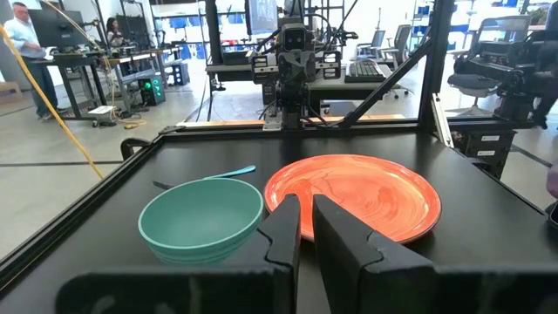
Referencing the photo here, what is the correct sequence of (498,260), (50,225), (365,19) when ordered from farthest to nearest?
(365,19) > (50,225) > (498,260)

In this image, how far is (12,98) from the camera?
496.3 cm

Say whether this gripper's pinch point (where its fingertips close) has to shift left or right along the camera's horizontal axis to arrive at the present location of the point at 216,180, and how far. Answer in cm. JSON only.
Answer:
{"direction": "left", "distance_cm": 10.2}

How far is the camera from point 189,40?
4.94 m

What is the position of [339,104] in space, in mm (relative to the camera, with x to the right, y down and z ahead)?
(238, -225, 1154)

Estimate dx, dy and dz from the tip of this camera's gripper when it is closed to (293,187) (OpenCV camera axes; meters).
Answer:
(0.011, 0.029, 0.383)

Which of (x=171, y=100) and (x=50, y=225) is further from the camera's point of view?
(x=171, y=100)

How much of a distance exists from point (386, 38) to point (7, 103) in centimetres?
677.7

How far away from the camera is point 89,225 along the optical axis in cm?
45.1

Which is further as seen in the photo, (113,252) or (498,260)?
(113,252)

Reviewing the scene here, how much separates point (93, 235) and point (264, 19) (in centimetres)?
98.6

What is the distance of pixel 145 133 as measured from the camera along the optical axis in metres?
3.36

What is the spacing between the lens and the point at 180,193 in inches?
15.24

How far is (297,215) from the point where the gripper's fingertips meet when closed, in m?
0.02

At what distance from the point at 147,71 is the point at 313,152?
4641 mm

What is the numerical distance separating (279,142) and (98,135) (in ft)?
11.41

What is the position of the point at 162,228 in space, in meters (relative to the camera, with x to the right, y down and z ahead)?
(-0.150, 0.088, 0.354)

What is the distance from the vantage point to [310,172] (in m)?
0.53

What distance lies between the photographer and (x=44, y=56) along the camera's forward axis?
3639 millimetres

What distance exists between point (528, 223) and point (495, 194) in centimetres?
7.8

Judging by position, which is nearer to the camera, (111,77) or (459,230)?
(459,230)

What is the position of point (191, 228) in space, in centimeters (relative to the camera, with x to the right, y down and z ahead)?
(-12.1, 9.3, 37.9)

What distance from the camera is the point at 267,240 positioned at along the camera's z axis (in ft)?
0.23

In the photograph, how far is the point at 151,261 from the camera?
0.37m

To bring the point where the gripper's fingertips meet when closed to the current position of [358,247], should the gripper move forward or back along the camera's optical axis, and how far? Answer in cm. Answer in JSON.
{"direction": "back", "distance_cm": 4.4}

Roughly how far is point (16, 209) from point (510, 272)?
280.5cm

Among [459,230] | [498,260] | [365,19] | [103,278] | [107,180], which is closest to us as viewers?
[103,278]
